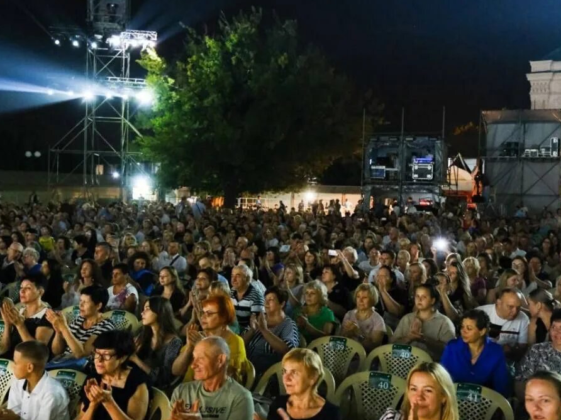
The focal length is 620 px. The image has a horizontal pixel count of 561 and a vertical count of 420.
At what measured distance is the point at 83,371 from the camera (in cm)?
450

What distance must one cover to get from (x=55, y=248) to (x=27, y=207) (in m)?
11.2

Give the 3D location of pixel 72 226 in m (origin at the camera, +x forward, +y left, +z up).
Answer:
(15.53, 5.16, -0.41)

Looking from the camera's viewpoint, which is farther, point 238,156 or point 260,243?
point 238,156

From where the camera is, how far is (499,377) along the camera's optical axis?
420 cm

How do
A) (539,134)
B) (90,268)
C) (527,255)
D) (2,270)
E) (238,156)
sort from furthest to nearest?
(539,134) > (238,156) > (527,255) > (2,270) > (90,268)

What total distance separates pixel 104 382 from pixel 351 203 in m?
31.9

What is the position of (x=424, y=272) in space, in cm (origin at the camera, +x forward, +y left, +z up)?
(713, -166, -72)

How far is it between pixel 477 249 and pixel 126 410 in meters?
7.23

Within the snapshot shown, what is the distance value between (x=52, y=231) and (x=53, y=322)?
922 cm

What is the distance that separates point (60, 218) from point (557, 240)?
10.9m

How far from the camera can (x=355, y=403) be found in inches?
168

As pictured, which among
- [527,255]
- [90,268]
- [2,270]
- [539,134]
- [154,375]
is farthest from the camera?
[539,134]

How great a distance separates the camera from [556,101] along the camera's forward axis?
134ft

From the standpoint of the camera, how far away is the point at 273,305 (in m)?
5.30

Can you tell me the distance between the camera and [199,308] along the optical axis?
4.86 m

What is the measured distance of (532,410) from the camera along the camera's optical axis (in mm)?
2913

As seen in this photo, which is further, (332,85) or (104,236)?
(332,85)

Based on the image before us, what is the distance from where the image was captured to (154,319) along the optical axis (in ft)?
16.5

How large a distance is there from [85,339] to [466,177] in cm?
3609

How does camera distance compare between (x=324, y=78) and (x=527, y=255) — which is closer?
(x=527, y=255)

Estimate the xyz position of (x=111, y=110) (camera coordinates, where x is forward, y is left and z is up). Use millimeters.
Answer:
(42201, 11423, 6741)

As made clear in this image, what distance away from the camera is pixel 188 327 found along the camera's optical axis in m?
4.76
